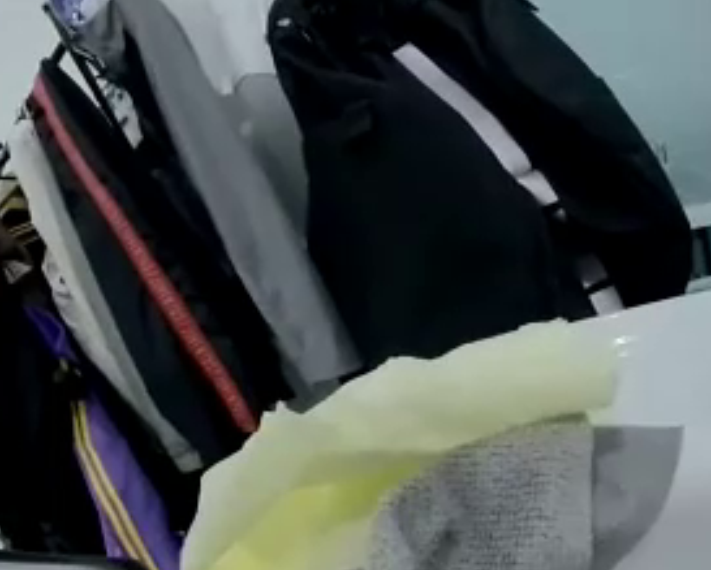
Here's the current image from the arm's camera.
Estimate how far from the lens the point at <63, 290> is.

23.1 in.

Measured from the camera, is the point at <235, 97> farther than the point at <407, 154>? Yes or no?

Yes.

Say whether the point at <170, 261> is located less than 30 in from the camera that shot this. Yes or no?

Yes.

